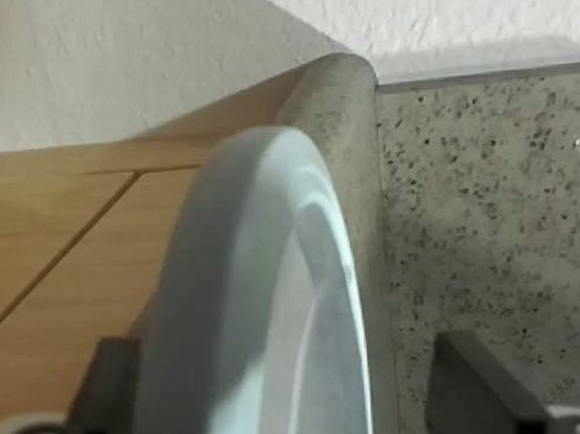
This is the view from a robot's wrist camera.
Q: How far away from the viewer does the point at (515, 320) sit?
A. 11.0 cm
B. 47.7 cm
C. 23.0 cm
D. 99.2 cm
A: B. 47.7 cm
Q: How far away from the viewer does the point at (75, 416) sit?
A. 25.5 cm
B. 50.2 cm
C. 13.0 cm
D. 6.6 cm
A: C. 13.0 cm
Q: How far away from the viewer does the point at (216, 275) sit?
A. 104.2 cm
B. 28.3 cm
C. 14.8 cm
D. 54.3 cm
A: C. 14.8 cm
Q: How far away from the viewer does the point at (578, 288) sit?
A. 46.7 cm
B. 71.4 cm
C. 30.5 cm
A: A. 46.7 cm
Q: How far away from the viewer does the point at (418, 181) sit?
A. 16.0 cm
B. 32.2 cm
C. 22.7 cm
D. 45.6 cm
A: D. 45.6 cm
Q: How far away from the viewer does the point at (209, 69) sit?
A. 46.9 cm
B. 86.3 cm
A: A. 46.9 cm
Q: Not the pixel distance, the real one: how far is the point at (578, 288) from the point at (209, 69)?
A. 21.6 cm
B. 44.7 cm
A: A. 21.6 cm
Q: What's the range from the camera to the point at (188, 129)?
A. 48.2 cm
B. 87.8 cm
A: A. 48.2 cm
